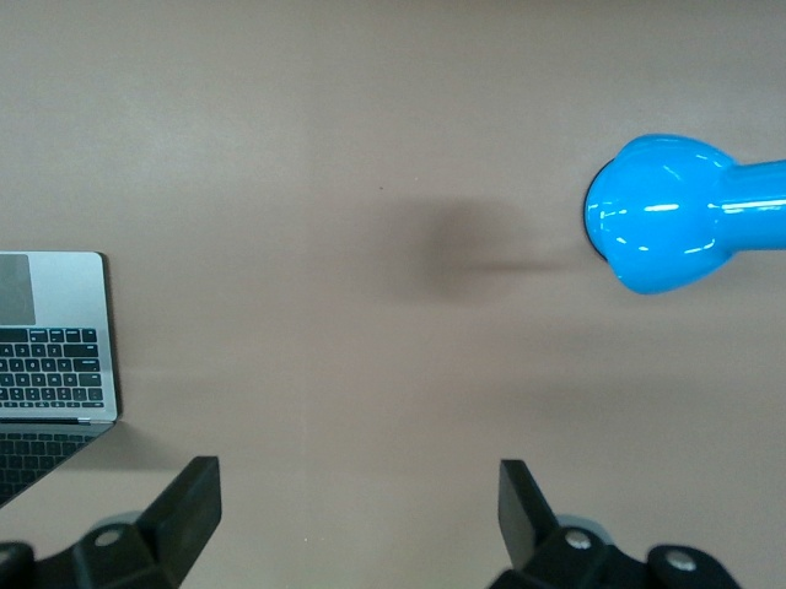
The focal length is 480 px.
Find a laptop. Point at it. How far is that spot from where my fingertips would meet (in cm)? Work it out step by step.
Where the fingertips would meet: pixel (364, 469), depth ≈ 16.4 cm
Laptop: pixel (58, 374), depth ≈ 57.4 cm
Ahead = object depth - fingertip depth = 57.4 - 16.4 = 41.0 cm
Right of the fingertips ≈ -40.1 cm
Down from the fingertips ≈ 3.6 cm
Straight-line distance = √(ahead² + right² + down²) = √(41.0² + (-40.1)² + 3.6²) = 57.5 cm
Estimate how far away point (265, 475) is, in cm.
61.0
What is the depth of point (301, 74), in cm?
53.1
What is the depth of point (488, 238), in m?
0.565
